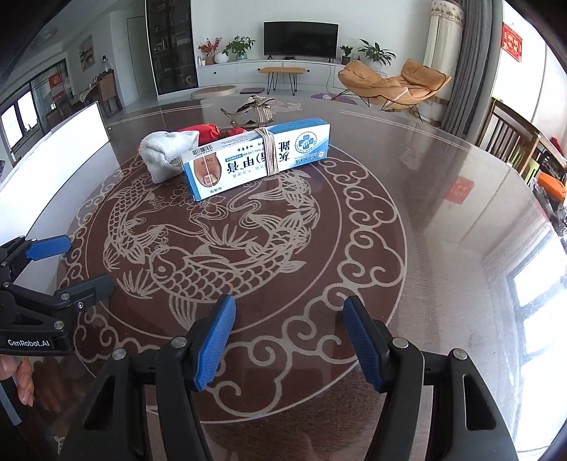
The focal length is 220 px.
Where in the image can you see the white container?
(53,160)

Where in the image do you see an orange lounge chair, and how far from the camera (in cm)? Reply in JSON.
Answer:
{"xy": [393, 83], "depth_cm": 103.8}

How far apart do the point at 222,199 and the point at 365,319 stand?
0.148 m

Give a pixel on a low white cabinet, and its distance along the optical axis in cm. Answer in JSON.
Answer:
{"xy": [248, 69], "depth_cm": 197.5}

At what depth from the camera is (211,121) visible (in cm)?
29.9

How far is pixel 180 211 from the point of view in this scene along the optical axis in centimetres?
17.3

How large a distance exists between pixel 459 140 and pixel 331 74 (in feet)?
7.438

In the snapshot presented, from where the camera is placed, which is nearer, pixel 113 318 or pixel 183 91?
pixel 113 318

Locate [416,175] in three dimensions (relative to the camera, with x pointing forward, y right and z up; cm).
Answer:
(21.8, 15.5, 8.1)

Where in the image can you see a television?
[300,38]

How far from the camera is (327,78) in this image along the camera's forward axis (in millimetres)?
1919

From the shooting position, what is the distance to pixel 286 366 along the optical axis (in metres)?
0.104

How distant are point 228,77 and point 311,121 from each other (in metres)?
2.823

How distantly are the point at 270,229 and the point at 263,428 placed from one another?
13.2cm

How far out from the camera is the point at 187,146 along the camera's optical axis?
18.5 cm

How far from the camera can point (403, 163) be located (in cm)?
23.2

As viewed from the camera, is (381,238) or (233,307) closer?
(233,307)

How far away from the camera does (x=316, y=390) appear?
95mm

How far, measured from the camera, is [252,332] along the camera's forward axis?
115 mm

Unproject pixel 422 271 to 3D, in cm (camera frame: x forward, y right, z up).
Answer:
(14.0, 10.1, -2.1)

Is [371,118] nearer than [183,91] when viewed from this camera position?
Yes
